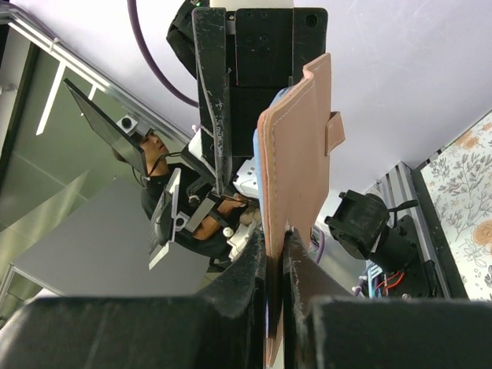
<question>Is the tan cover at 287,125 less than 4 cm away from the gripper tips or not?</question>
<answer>No.</answer>
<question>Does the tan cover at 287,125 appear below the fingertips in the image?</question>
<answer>No.</answer>
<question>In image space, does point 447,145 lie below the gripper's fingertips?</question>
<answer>No.</answer>
